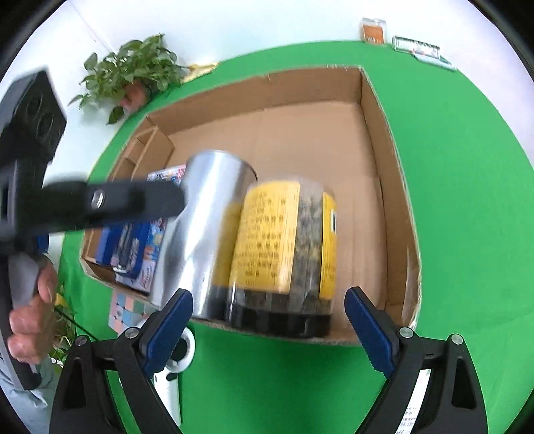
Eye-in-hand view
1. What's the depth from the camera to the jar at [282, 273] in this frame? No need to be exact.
~132mm
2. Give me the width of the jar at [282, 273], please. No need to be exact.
~78mm
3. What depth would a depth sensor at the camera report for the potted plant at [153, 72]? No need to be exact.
~533mm
